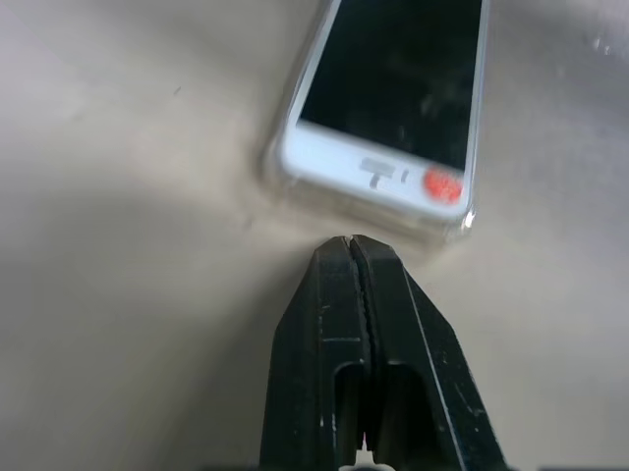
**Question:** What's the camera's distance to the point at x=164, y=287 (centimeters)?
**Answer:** 9.0cm from the camera.

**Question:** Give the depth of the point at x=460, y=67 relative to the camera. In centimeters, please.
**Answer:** Depth: 12.1cm.

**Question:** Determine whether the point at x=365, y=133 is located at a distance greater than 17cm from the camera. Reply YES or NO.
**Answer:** NO

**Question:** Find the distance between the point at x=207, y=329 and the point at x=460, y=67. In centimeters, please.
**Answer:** They're about 10.8cm apart.

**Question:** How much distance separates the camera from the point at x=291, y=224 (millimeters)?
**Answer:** About 102mm.

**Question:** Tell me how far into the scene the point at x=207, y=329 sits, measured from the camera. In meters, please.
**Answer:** Roughly 0.088m from the viewpoint.

